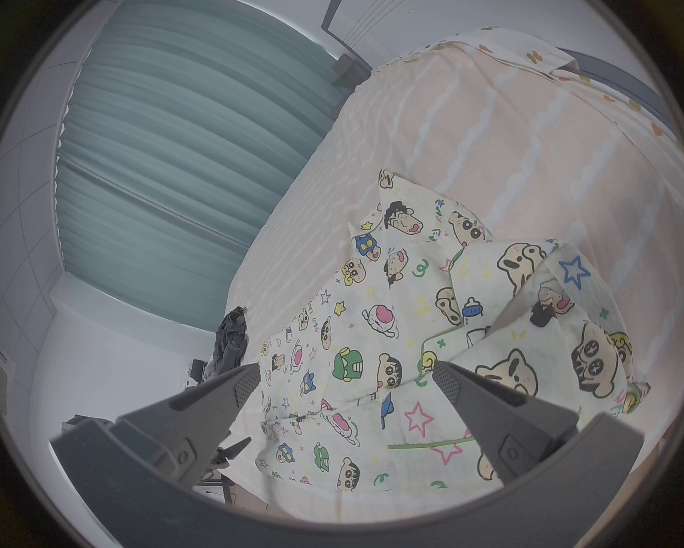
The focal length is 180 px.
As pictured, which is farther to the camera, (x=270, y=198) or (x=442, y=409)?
(x=270, y=198)

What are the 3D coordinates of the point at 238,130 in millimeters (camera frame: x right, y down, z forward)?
(-743, -1033, 1016)

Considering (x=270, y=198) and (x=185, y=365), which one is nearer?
(x=270, y=198)

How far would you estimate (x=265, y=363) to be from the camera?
1.452 feet

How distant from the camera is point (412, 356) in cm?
18.0

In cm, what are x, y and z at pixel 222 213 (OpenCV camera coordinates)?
(-102.2, -51.5, 138.4)

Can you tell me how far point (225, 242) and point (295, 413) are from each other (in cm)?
169.6

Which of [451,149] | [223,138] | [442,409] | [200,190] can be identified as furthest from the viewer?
[200,190]

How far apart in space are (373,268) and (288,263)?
0.363 meters

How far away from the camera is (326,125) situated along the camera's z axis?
1177mm

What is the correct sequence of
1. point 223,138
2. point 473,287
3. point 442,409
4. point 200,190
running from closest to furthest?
point 442,409
point 473,287
point 223,138
point 200,190

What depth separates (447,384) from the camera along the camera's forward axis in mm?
73

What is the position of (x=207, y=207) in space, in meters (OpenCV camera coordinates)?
(-1.134, -0.563, 1.301)

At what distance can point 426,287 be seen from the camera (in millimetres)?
186

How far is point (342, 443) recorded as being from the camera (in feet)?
0.606

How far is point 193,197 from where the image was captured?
1.205 meters

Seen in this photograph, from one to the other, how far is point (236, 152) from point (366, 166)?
130.1cm

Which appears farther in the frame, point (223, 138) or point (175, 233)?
point (175, 233)

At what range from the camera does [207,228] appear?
4.628 ft

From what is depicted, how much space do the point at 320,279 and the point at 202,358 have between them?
2645 millimetres

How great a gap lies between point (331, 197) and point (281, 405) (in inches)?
21.03

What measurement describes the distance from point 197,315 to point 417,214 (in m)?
2.689

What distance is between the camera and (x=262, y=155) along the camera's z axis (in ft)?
3.921
